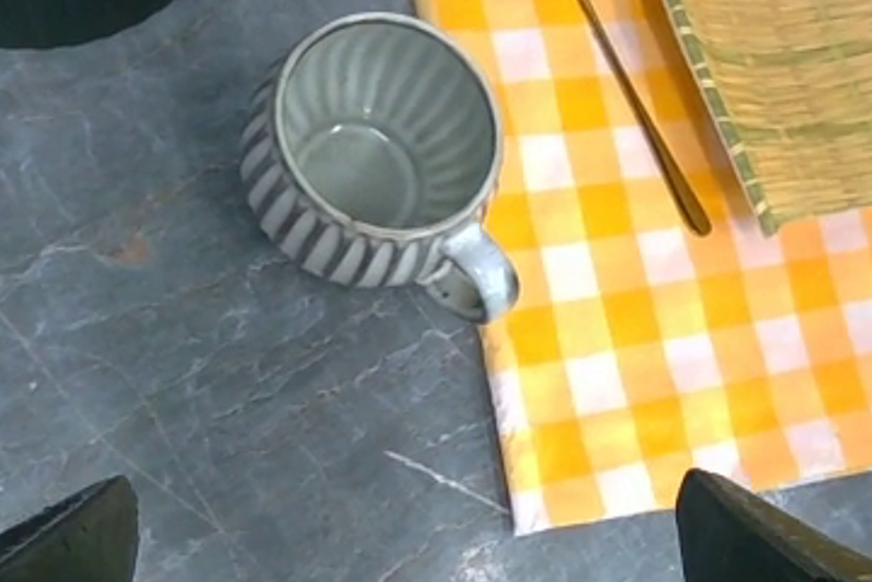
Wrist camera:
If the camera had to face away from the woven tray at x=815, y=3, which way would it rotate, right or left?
left
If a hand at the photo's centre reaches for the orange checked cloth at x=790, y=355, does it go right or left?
right
